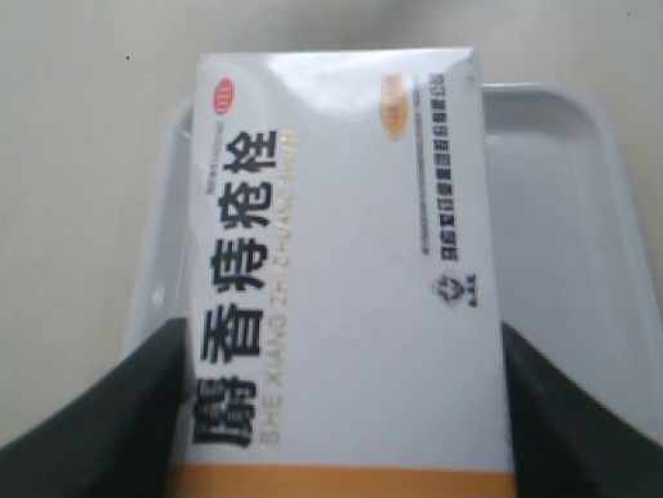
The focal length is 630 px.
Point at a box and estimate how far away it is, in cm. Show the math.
Location: (340, 279)
Edges: (189, 291), (495, 291)
Size in the image = 495 - 189 = 306 px
Real size ≈ 4.8 cm
Distance from the camera = focal length × real size / size in the image = 630 × 4.8 / 306 = 9.9 cm
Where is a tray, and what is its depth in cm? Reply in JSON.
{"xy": [584, 252], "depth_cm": 24.9}
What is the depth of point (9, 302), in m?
0.248
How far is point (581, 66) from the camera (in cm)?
29.4
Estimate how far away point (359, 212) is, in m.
0.103
